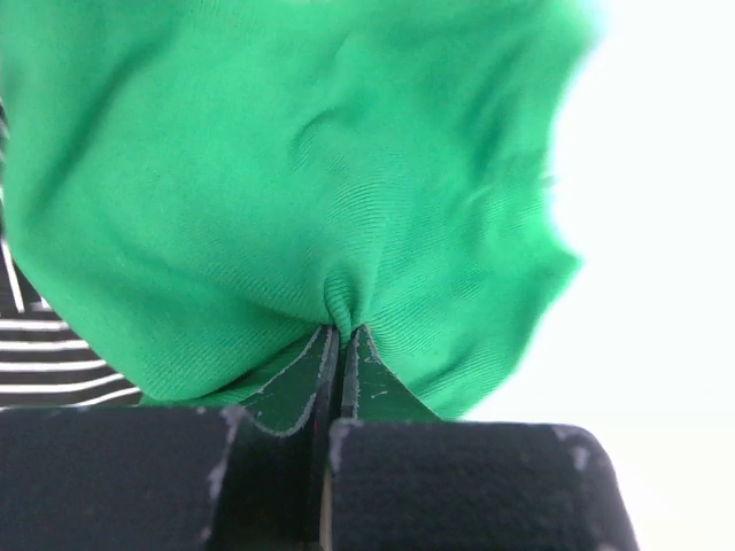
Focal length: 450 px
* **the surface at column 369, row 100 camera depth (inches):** 7.6
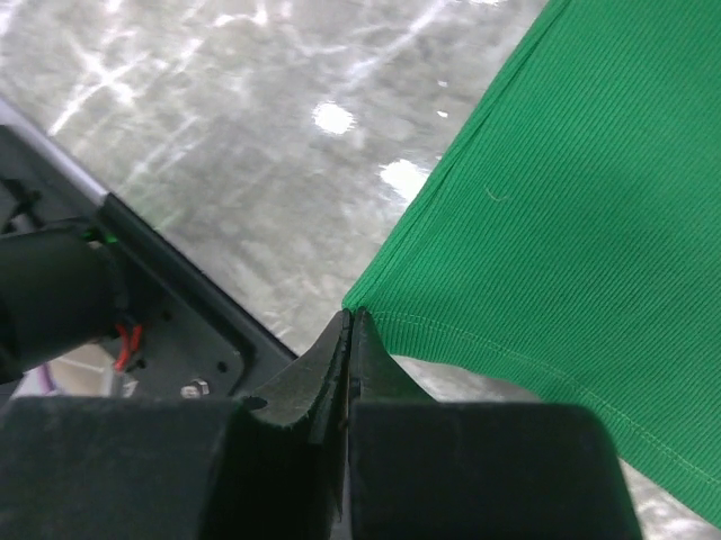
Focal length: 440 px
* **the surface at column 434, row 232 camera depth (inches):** 6.2
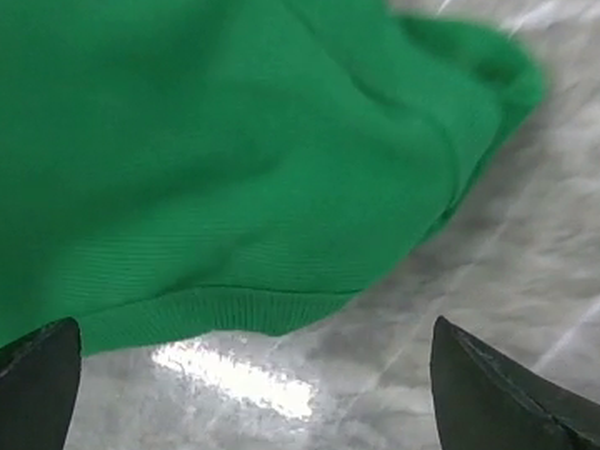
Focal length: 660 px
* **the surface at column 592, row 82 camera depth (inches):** 8.8
